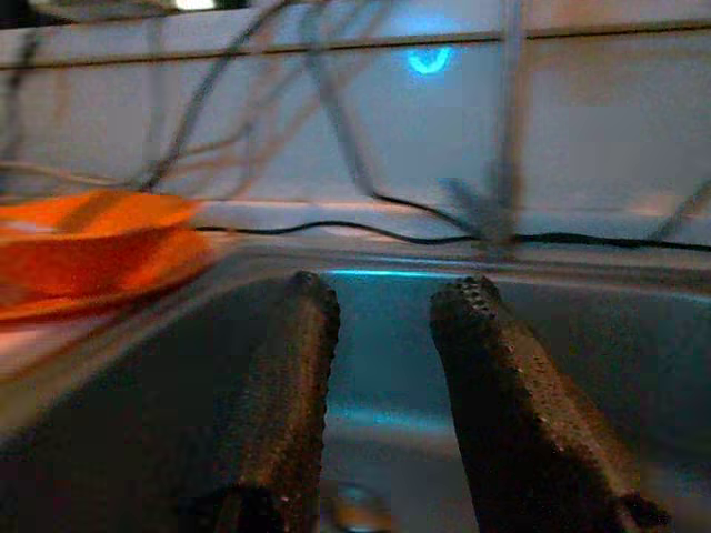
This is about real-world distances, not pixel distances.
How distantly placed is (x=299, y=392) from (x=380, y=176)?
0.42 m

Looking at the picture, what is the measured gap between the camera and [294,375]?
0.07 meters

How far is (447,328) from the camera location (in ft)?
0.31

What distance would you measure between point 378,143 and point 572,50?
0.19 metres

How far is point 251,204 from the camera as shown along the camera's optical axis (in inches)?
20.36

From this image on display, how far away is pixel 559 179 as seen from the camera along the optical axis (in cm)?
42.4

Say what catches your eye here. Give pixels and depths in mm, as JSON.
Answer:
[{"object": "white tiled wall", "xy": [611, 146], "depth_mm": 401}]

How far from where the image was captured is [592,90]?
388 mm

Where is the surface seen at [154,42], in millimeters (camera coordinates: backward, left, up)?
(-475, 213, 231)

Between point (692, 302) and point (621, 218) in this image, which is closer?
point (692, 302)

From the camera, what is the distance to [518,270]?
390mm

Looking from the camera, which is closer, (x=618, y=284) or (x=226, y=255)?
(x=618, y=284)

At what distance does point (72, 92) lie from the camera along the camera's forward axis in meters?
0.54

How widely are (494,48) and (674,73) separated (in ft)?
0.49

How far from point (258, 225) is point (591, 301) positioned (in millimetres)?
351

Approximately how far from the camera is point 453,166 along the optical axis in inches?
17.20

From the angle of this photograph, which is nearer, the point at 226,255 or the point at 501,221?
the point at 501,221

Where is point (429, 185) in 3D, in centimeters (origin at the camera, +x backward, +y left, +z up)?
(-45.1, -7.6, 7.3)
